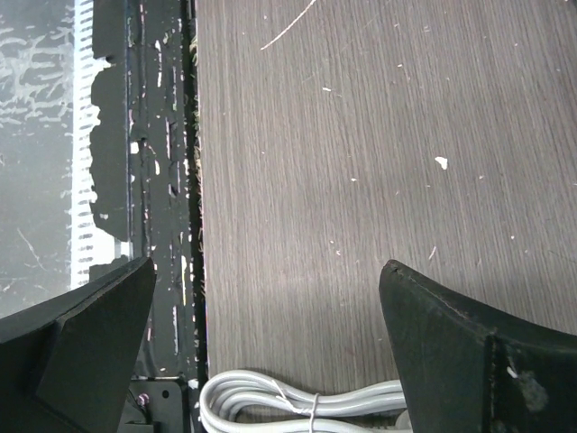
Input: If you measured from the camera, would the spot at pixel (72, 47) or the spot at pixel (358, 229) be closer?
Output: the spot at pixel (358, 229)
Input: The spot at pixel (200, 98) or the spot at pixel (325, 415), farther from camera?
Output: the spot at pixel (200, 98)
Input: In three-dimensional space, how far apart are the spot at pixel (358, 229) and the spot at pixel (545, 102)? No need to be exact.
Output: 15 centimeters
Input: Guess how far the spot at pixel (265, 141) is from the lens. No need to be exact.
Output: 32 centimeters
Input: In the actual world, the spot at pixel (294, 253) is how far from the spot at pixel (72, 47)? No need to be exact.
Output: 32 centimeters
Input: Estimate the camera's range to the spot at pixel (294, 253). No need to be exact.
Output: 30 centimeters
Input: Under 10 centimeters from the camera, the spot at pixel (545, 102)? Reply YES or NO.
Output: NO
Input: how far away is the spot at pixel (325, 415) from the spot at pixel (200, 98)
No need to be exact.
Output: 27 centimeters
